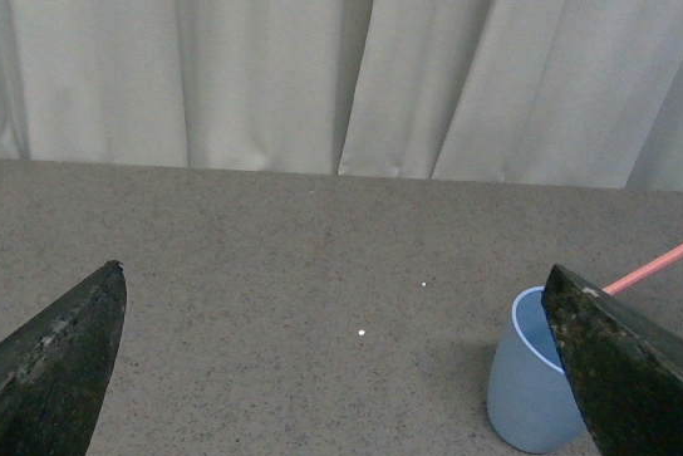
Operator: Please give the three-axis offset from the jaws to the blue cup at [526, 420].
Robot: 15.5 centimetres right, 24.0 centimetres down, 13.6 centimetres forward
